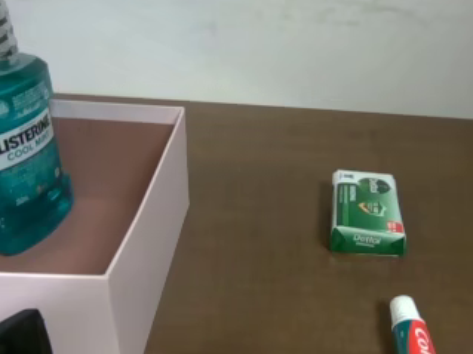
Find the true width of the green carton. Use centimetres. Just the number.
5
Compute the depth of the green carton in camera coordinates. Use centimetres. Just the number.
36
